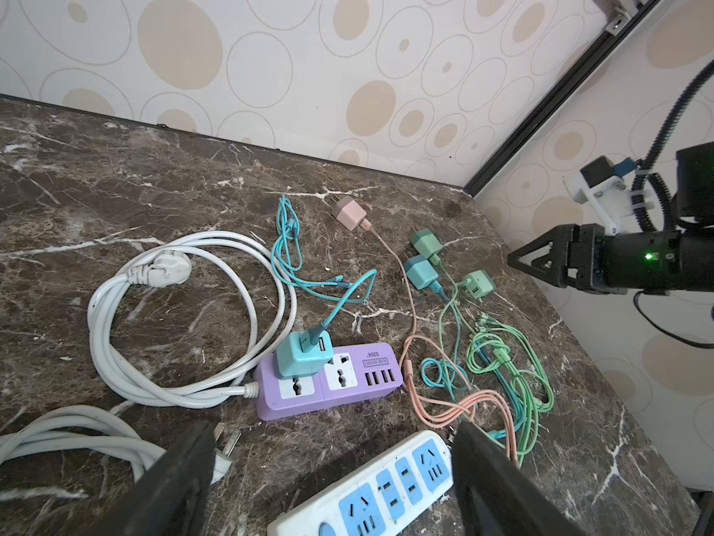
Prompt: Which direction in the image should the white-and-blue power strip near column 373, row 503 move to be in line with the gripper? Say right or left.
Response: left

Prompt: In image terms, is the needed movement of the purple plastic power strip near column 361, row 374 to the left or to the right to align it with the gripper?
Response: left

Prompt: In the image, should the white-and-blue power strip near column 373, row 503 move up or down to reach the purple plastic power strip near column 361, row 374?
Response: up

